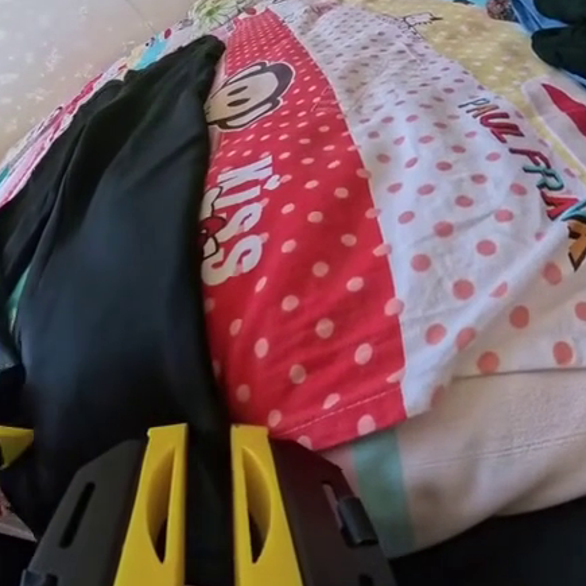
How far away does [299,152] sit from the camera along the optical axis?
24.3cm

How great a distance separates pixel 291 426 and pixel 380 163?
5.94 inches

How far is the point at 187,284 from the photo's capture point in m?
0.184

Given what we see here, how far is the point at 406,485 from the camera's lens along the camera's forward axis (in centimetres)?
12.6

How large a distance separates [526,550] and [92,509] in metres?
0.160

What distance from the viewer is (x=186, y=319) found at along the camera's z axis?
0.171 meters

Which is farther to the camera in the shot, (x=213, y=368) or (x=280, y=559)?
(x=213, y=368)

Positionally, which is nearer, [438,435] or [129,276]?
[438,435]

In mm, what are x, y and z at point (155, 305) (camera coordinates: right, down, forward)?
(-68, 4, 186)

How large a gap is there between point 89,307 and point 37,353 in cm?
5.4

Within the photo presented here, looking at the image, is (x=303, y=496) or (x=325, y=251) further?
(x=325, y=251)

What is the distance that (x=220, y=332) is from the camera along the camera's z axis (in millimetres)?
167

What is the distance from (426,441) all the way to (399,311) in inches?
1.88

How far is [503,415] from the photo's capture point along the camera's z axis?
0.121 meters

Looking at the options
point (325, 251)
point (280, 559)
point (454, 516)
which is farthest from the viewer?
point (325, 251)

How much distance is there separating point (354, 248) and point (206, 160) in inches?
6.79

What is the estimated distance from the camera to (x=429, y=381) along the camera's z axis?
122 mm

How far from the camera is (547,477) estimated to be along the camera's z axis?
11.4 centimetres

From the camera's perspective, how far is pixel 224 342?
162 mm

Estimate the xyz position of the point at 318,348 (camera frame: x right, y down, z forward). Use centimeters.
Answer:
(1.0, 2.0, 14.6)

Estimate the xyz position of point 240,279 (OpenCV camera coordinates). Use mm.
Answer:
(-24, -7, 180)

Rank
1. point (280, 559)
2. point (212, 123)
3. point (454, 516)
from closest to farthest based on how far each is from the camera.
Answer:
1. point (280, 559)
2. point (454, 516)
3. point (212, 123)
